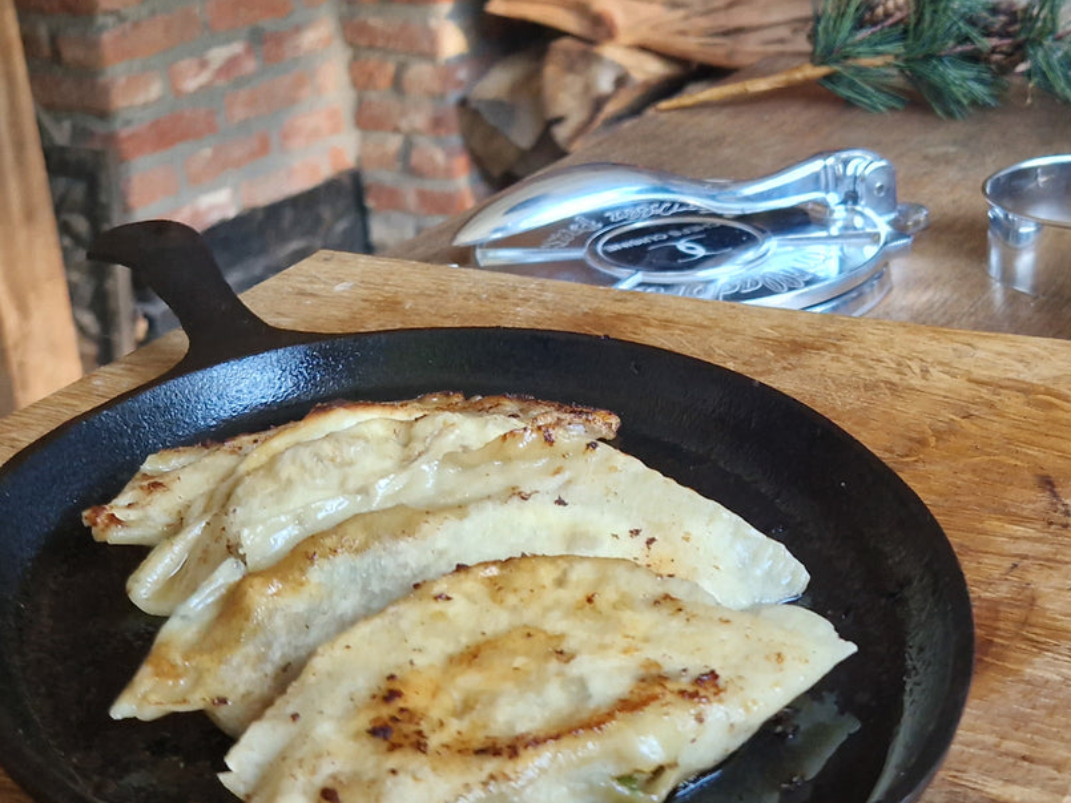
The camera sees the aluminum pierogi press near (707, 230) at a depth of 121 cm.
